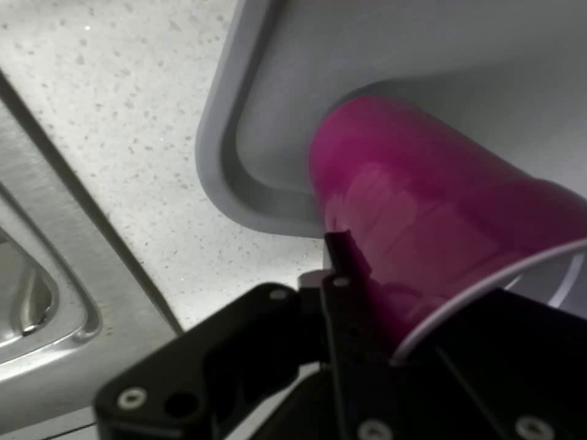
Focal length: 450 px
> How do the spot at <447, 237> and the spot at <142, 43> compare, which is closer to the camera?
the spot at <447, 237>
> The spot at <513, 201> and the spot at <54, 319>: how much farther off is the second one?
15.7cm
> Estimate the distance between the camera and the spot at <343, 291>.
11.8cm
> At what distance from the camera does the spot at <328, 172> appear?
18.4cm
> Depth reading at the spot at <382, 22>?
19.1cm
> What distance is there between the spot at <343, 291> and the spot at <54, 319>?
22.8cm
